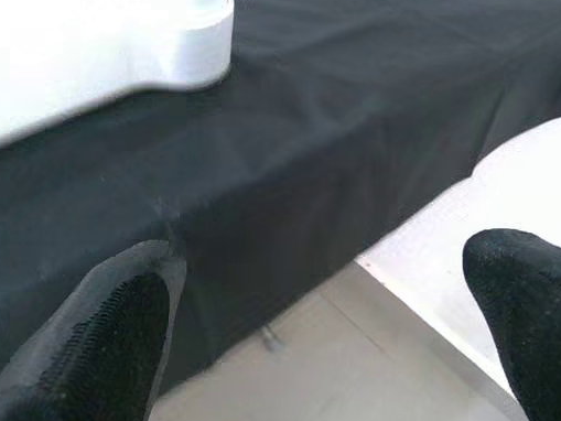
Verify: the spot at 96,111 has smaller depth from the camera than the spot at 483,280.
no
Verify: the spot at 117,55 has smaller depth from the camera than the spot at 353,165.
yes
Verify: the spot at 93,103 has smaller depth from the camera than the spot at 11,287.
no
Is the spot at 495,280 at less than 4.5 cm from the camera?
no
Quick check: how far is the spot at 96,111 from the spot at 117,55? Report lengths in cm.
roughly 4.0 cm
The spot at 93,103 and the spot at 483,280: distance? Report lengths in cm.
roughly 21.3 cm
